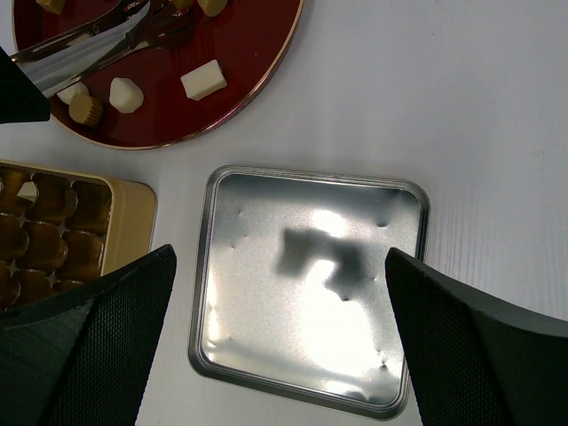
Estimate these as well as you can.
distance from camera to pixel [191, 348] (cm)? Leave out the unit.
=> 31
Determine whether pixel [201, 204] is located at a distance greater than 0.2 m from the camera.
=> yes
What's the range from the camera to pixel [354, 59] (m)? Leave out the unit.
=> 0.29
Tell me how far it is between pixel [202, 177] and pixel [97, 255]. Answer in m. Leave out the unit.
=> 0.11
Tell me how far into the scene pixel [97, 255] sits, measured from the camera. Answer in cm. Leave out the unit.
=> 30
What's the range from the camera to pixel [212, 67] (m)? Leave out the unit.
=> 0.30
